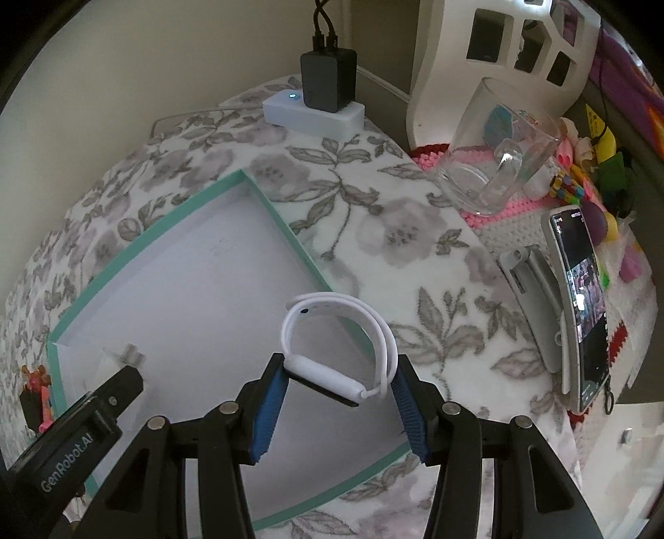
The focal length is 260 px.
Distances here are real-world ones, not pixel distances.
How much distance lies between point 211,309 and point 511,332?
22.3cm

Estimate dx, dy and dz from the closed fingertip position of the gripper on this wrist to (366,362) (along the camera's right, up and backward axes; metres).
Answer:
(0.017, -0.007, -0.025)

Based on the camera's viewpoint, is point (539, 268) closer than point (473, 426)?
No

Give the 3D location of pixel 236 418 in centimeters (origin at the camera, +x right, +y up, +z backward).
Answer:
(-3.2, -4.0, -7.0)

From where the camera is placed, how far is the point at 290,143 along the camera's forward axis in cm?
23.2

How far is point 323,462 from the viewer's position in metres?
0.133

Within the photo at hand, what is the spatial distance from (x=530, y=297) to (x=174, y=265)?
0.295 meters

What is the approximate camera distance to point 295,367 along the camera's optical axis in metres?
0.106

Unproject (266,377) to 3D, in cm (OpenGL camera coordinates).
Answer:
(-2.7, -3.3, -9.4)

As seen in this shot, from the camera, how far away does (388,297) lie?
17.1cm

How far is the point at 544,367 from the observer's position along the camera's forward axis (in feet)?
0.478

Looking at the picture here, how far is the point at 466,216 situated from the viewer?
0.202 metres

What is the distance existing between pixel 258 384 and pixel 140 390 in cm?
9.6

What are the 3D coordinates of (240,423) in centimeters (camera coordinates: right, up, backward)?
(-3.1, -4.2, -7.1)

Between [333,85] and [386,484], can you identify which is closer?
[386,484]

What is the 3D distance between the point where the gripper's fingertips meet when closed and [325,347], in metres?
0.031

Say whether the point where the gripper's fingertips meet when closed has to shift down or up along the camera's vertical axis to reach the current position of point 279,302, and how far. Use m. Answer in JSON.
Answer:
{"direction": "up", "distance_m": 0.029}

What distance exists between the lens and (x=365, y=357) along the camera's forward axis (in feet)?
0.508

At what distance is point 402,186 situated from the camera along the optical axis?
0.206 metres

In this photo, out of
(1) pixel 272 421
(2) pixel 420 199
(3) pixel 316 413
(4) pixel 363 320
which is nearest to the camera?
(1) pixel 272 421

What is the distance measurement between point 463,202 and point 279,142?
19.4 centimetres

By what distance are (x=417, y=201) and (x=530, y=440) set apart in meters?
0.192

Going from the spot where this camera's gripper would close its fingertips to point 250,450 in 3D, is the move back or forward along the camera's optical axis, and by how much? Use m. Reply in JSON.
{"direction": "back", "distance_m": 0.068}

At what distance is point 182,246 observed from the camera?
190 mm

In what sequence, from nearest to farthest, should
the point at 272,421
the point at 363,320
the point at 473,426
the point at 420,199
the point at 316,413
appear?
the point at 473,426, the point at 272,421, the point at 363,320, the point at 316,413, the point at 420,199

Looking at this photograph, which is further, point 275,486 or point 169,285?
point 169,285

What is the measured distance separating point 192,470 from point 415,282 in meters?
0.213
